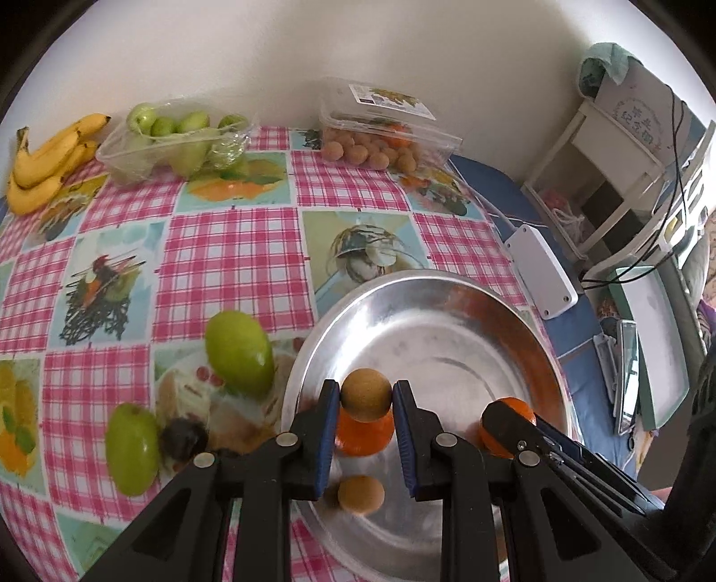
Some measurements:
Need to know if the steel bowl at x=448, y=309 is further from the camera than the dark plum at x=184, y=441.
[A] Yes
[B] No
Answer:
A
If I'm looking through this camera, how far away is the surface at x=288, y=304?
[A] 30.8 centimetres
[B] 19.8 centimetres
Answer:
B
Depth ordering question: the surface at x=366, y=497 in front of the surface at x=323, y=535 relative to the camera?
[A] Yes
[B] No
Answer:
B
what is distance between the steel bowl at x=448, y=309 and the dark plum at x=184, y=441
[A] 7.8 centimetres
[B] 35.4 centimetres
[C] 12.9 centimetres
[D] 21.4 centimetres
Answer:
D
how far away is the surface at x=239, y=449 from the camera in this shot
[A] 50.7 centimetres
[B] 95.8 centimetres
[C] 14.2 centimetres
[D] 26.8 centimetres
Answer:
C
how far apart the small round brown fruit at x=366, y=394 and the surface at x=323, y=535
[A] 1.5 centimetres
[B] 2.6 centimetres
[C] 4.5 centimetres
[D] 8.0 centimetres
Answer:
D
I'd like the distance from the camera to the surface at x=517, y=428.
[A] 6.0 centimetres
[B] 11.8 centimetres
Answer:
B
